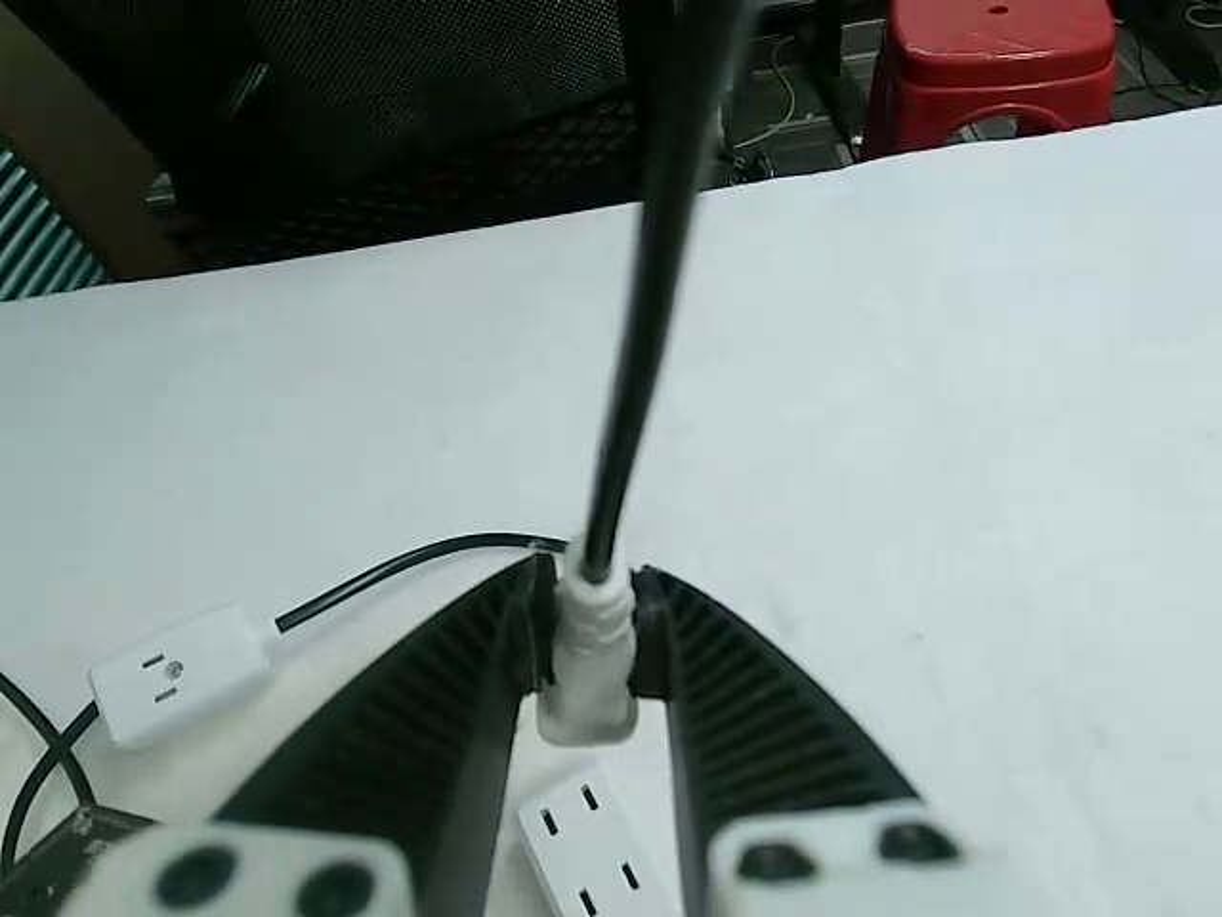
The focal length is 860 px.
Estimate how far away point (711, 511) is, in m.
0.313
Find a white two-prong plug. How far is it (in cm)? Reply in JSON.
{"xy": [585, 675], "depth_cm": 12.5}
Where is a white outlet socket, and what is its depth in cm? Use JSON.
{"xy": [585, 853], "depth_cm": 22.5}
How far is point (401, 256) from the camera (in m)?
0.443
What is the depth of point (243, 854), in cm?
7.3
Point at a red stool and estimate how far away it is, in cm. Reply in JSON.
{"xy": [993, 48], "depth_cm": 72.7}
